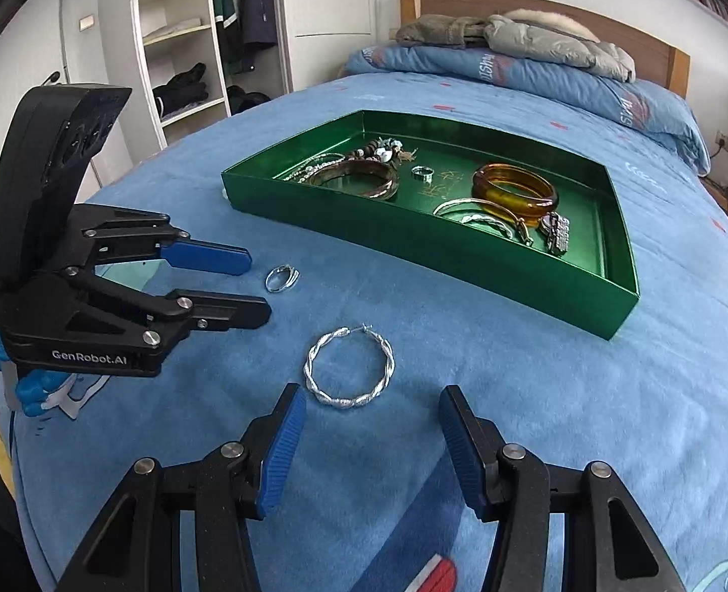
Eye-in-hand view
[INFO] more distant of the spot at pixel column 140, row 186 / the spot at pixel column 348, row 505: The spot at pixel column 140, row 186.
[INFO] the spot at pixel column 622, row 378 observed depth: 11.1 centimeters.
[INFO] larger camera distance the spot at pixel column 194, row 382 or the spot at pixel column 150, row 364: The spot at pixel column 194, row 382.
[INFO] measured depth of the spot at pixel column 228, row 364: 14.1 centimeters.
[INFO] the spot at pixel column 635, row 345 depth: 12.2 centimeters.
